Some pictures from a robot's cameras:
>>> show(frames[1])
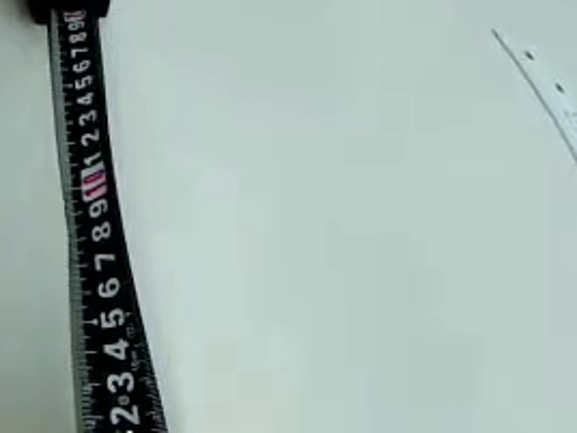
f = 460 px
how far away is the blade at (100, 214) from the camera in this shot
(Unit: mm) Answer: 141 millimetres
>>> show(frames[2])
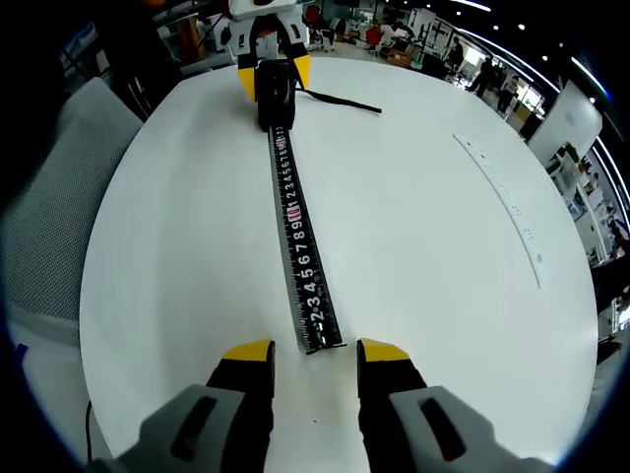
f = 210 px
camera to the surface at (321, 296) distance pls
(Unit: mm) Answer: 129 millimetres
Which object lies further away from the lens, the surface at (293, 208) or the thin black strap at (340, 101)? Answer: the thin black strap at (340, 101)
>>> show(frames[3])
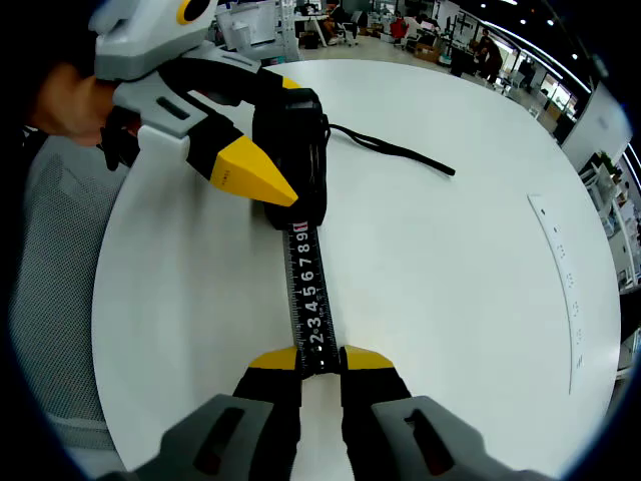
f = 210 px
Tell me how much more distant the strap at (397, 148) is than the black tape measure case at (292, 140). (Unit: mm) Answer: 84 millimetres
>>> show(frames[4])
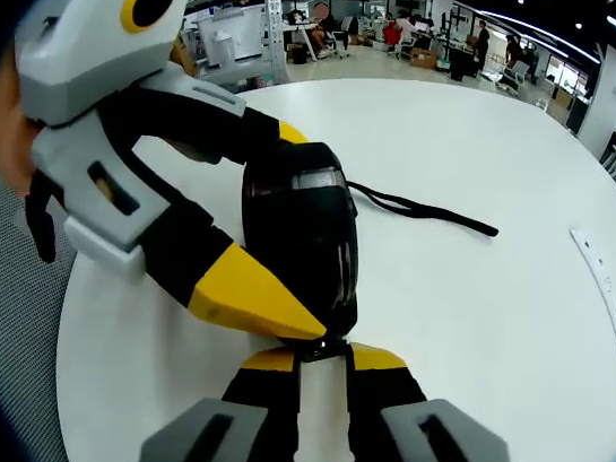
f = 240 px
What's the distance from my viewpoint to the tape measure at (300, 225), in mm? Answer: 80 millimetres
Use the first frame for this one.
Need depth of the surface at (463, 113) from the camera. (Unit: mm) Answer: 242 millimetres
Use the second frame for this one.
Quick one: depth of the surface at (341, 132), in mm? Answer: 230 millimetres
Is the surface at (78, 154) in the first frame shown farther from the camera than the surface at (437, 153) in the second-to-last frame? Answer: no
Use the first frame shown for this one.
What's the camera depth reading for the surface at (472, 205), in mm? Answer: 209 millimetres
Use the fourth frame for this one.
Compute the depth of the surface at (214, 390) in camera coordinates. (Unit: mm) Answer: 107 millimetres
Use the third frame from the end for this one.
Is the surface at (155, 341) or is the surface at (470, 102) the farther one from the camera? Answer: the surface at (470, 102)
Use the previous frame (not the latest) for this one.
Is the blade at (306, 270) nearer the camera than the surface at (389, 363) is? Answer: no
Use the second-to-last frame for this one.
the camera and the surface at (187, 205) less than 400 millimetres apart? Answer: yes
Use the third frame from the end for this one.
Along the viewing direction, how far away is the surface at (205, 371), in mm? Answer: 109 millimetres
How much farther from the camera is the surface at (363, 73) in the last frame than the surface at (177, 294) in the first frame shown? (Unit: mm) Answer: 2550 millimetres
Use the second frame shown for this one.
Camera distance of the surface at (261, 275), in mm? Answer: 145 millimetres
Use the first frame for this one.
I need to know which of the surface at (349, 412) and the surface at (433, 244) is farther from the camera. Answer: the surface at (433, 244)
